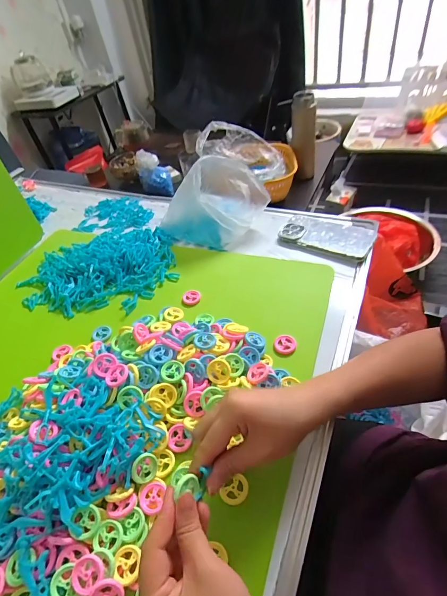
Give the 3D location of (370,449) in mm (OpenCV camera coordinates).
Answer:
(197, 203, 459)

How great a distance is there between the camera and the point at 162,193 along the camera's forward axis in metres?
1.01

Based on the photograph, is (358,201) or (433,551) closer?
(433,551)

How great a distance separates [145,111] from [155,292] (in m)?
1.59

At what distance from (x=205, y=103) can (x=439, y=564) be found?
173.2cm

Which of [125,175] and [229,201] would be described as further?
[125,175]

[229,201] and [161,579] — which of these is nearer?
[161,579]

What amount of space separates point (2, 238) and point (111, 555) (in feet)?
1.92

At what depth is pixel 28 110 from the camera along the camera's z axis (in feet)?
4.51

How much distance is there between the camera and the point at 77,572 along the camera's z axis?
30.8 cm

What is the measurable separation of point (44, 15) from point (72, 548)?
6.258ft

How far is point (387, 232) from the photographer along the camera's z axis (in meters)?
1.15

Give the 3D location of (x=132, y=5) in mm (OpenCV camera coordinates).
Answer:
(-447, -1435, 1678)

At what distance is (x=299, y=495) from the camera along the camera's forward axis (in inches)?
13.87

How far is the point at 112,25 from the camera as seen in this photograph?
67.64 inches

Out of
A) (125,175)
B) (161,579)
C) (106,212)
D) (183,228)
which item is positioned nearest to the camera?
(161,579)

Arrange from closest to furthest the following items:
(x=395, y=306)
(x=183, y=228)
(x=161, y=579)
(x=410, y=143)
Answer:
(x=161, y=579) → (x=183, y=228) → (x=395, y=306) → (x=410, y=143)

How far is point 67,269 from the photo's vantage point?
60.5 cm

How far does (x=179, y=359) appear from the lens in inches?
17.31

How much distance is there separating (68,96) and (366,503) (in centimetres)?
162.7

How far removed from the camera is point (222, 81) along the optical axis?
151.0cm

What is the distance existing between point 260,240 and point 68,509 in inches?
19.31

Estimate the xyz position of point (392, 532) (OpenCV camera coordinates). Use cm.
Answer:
(16.5, 22.8, 33.3)
